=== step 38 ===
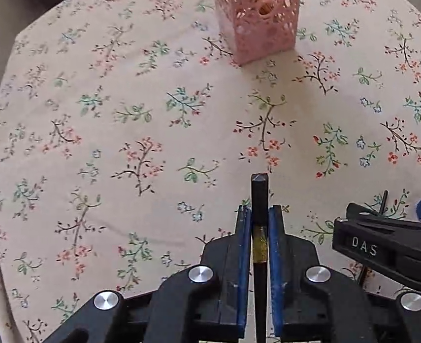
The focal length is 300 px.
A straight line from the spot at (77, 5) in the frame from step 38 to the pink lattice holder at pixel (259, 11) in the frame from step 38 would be 30.5 cm long.
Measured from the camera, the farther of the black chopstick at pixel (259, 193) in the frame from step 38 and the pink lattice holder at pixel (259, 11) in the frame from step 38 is the pink lattice holder.
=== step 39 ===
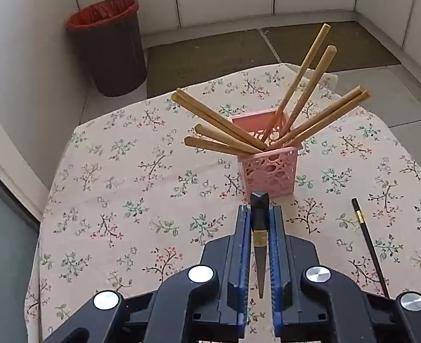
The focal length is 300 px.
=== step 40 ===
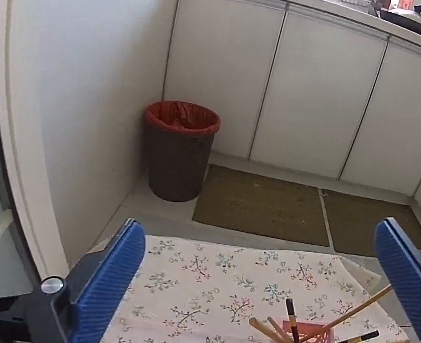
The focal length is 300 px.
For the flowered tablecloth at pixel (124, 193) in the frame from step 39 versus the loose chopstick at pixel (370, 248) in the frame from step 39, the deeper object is the flowered tablecloth.
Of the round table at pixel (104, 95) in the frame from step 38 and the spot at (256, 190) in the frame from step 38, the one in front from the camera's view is the spot at (256, 190) in the frame from step 38.
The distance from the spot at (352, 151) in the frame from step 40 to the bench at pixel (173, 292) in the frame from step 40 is 97.1 cm.
